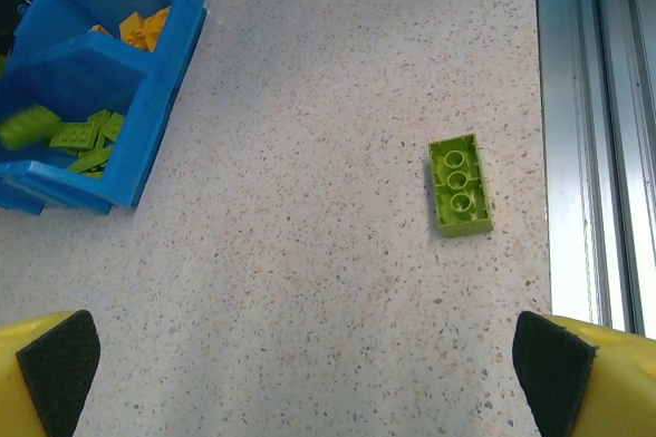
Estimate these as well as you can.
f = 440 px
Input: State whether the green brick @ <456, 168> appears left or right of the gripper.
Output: right
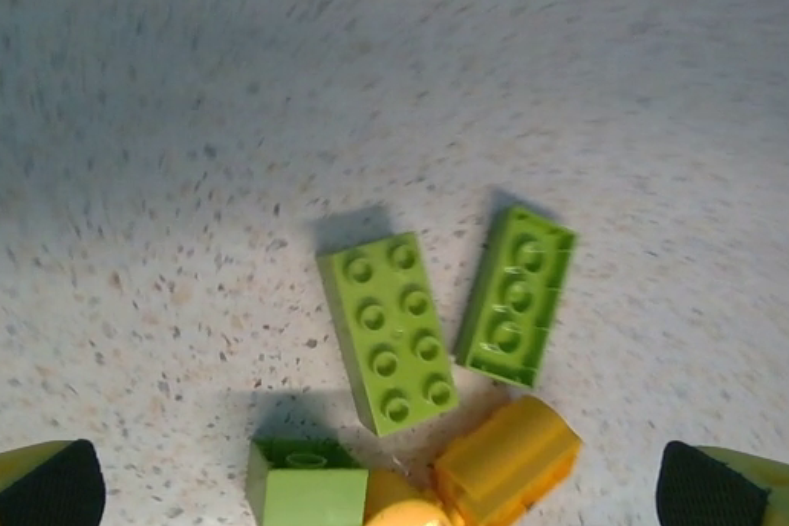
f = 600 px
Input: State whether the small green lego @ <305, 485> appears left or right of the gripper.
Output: left
